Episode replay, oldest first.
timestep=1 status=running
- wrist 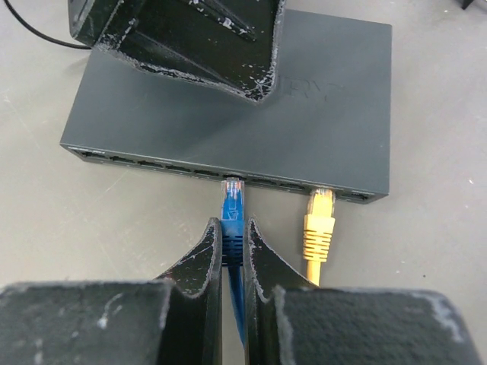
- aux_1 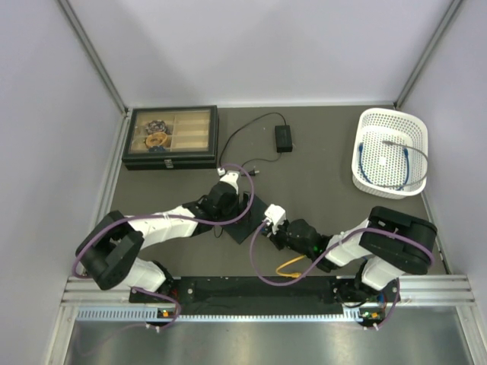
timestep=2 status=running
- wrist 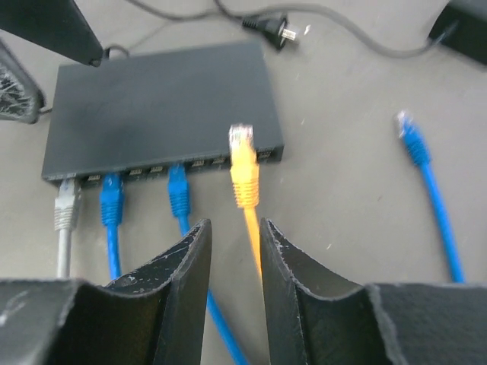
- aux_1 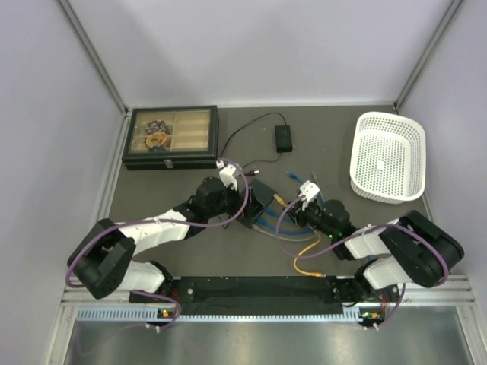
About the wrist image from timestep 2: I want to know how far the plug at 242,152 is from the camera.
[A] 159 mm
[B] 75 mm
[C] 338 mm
[A]
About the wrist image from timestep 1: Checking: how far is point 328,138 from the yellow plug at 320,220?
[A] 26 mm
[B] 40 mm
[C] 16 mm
[B]
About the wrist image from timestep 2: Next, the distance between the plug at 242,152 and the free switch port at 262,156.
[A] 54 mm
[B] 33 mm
[A]
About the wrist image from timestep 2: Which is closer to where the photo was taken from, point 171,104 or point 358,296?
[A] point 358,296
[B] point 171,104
[A]
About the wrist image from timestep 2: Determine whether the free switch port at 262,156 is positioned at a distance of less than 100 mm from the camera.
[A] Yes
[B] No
[B]
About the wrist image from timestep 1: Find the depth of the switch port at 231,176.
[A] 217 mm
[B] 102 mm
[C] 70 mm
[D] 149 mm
[D]
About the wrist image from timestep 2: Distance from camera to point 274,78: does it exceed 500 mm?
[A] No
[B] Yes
[A]
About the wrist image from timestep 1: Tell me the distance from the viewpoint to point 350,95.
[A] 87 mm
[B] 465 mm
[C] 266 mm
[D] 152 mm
[D]
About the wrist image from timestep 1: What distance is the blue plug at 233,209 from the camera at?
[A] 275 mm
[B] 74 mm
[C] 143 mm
[C]
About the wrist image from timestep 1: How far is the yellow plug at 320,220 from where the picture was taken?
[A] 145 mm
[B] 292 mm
[A]
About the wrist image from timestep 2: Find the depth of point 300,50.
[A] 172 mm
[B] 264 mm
[B]
